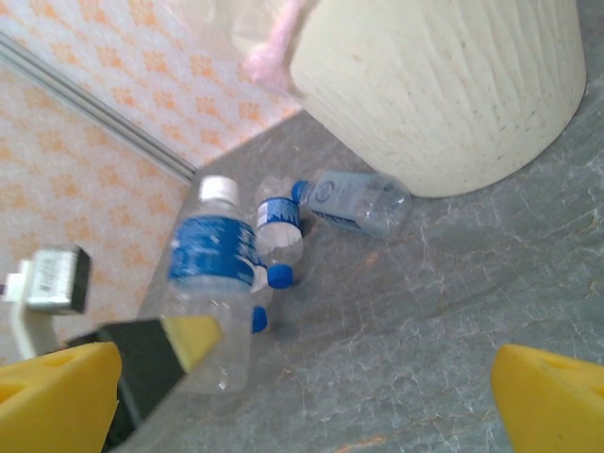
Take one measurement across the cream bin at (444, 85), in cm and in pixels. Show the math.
Real span ≈ 24.1 cm
Edge pixels: (297, 98), (580, 98)
Apparent span = 580 - 297 = 283 px
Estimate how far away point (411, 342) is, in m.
0.317
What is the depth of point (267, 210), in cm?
47.4
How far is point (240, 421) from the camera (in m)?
0.404
